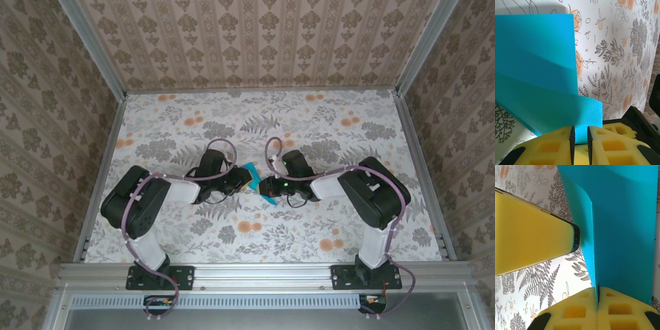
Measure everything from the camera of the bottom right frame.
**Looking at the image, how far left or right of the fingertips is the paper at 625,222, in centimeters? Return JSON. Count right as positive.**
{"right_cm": 1.7}

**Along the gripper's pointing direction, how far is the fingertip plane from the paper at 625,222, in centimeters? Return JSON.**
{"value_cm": 1.7}

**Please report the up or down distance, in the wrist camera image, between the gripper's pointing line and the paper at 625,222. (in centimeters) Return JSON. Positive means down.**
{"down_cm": -4.1}

